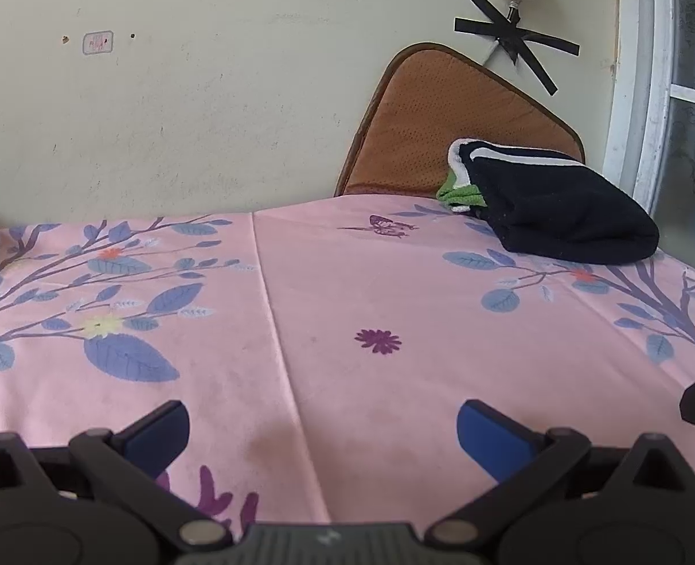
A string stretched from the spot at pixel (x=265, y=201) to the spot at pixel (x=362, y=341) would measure 29.5 cm.
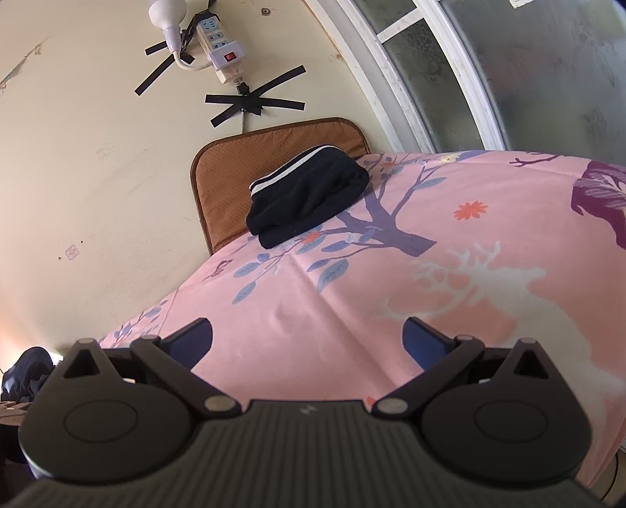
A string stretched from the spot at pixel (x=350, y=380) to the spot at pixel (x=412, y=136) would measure 60.7 cm.
